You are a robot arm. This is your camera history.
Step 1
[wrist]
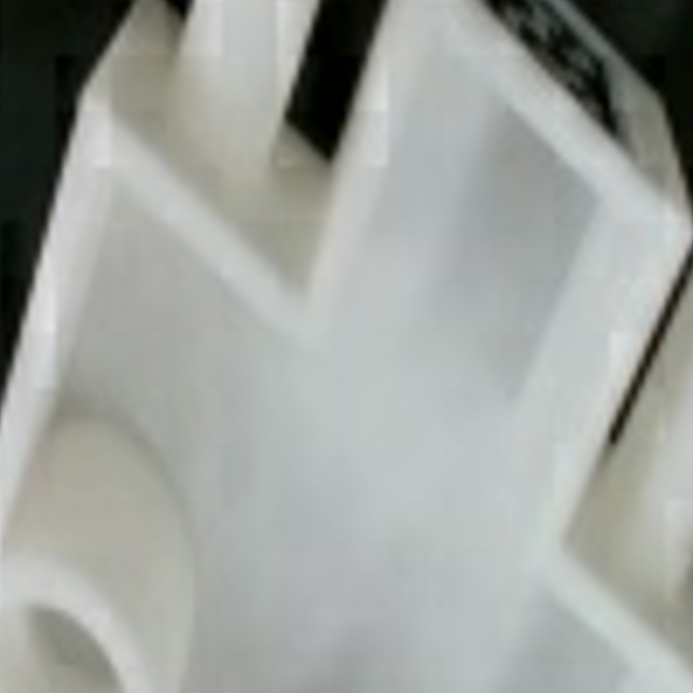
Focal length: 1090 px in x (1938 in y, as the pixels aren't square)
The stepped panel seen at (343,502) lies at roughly 17.9cm from the camera.
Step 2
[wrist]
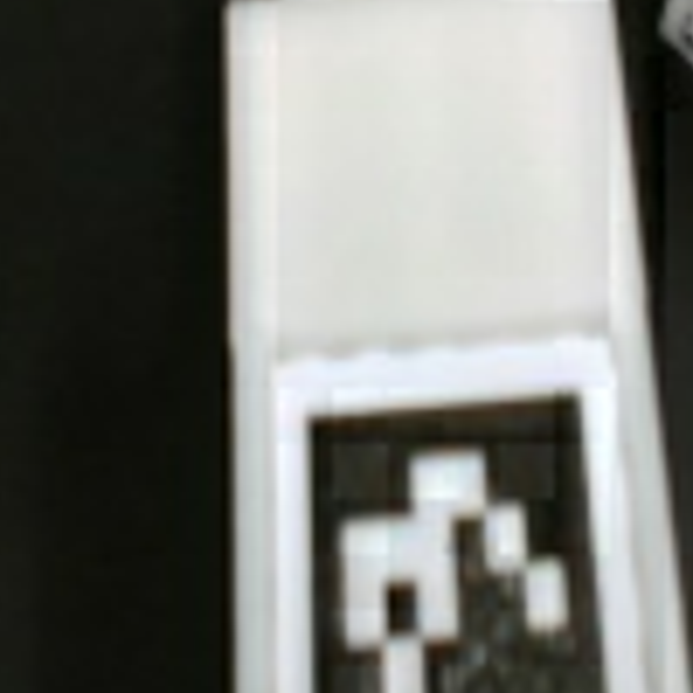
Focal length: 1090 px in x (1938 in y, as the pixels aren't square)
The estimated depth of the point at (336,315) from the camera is 8.0cm.
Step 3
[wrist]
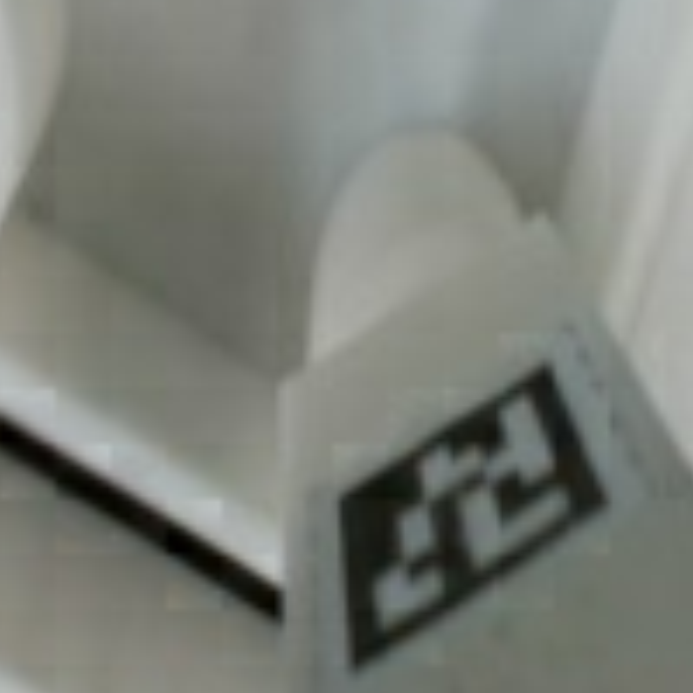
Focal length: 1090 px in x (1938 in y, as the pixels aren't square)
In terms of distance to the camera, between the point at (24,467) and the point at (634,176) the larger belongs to the point at (24,467).
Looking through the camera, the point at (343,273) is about 14.4cm away.
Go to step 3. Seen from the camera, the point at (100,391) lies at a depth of 14.1cm.
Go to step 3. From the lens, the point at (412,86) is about 14.9cm away.
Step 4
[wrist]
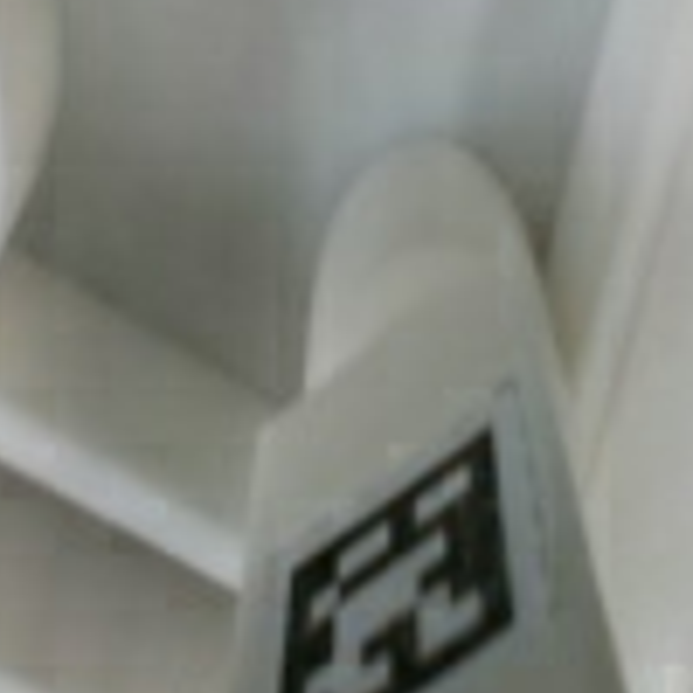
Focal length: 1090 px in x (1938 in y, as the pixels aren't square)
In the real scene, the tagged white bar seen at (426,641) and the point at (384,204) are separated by 6.3cm, point to point.
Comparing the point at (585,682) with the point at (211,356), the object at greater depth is the point at (211,356).
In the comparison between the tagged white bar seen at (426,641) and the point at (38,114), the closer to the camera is the tagged white bar seen at (426,641).
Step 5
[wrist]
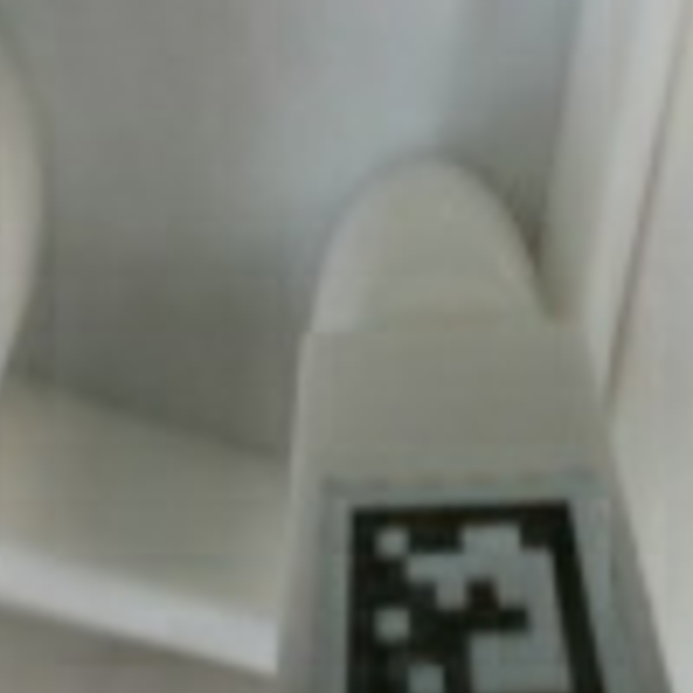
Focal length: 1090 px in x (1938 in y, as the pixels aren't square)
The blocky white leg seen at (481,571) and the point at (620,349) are 4.5cm apart.
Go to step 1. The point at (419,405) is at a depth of 17.3cm.
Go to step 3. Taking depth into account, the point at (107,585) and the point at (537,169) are 6.7cm apart.
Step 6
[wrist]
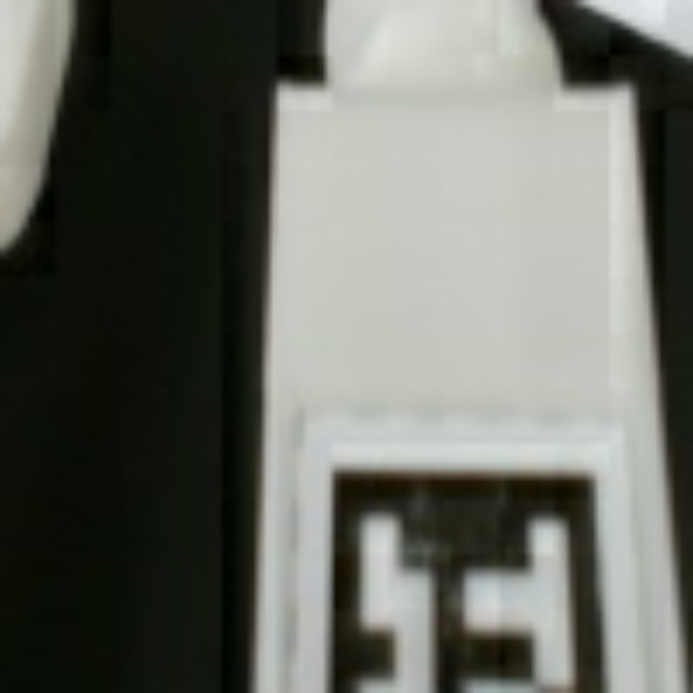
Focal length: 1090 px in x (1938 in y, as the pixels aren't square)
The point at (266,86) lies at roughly 18.4cm from the camera.
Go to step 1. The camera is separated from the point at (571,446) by 14.2cm.
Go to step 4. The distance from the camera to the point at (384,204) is 14.2cm.
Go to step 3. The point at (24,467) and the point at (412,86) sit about 6.2cm from each other.
